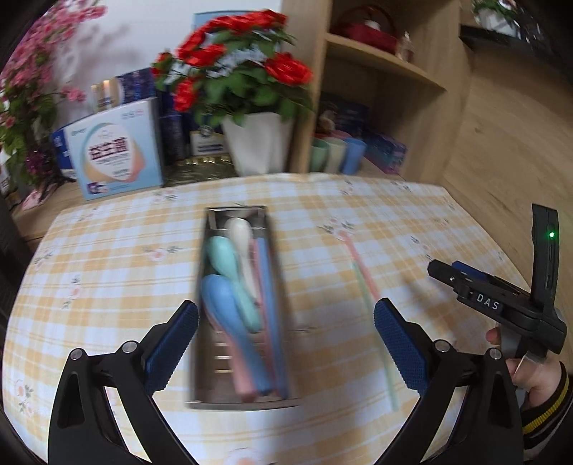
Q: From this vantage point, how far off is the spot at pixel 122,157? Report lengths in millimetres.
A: ~419 mm
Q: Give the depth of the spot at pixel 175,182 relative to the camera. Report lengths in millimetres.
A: ~519 mm
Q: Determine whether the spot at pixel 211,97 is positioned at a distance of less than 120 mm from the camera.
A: no
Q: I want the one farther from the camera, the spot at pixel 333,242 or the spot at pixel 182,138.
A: the spot at pixel 182,138
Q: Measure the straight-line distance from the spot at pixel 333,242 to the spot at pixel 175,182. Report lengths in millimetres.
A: ~431 mm
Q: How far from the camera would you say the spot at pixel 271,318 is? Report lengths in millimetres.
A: ~232 mm
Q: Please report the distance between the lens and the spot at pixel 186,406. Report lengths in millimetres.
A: ~157 mm
